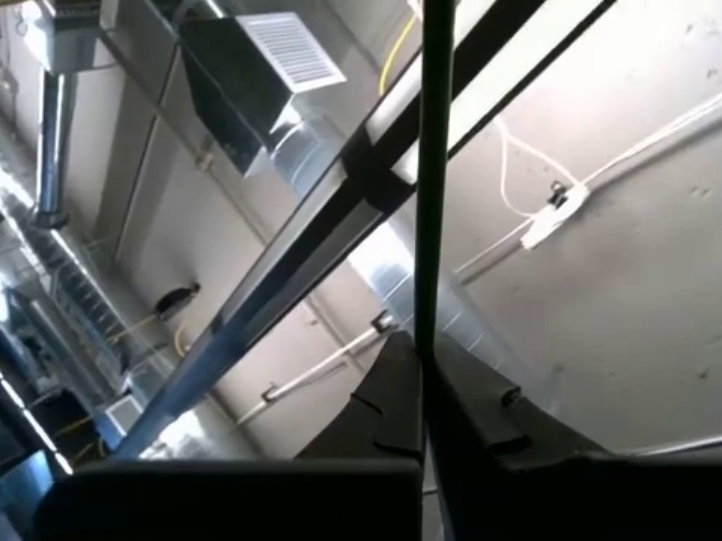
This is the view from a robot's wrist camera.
Question: How far is the spot at (54, 160) from where the picture was taken?
Answer: It's roughly 3.70 meters from the lens.

Question: The spot at (588, 41) is how far from the camera?
Answer: Roughly 1.54 meters.

Question: Which is at a greater distance from the camera, the spot at (691, 146) or the spot at (618, 307)?
Answer: The farther one is the spot at (618, 307).

Question: Tell me the distance from the viewpoint to the spot at (668, 158).
Answer: Roughly 1.54 meters.

